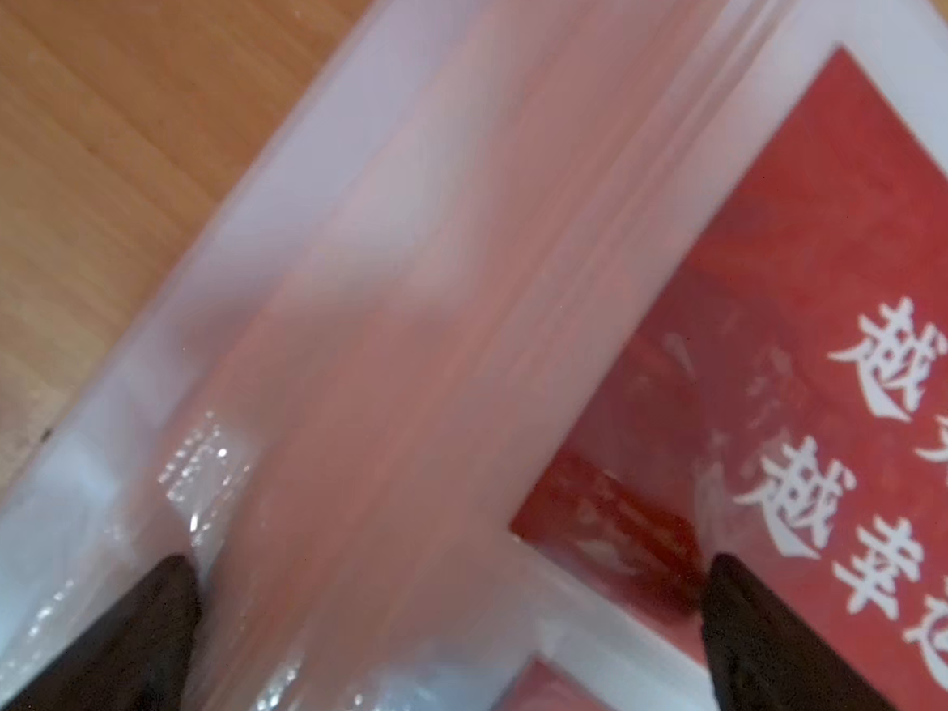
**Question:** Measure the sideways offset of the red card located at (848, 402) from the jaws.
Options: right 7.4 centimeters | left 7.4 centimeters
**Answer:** right 7.4 centimeters

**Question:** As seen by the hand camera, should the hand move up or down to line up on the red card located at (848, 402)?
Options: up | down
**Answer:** up

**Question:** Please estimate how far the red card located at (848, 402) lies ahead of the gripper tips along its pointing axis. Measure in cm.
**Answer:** 1.7 centimeters

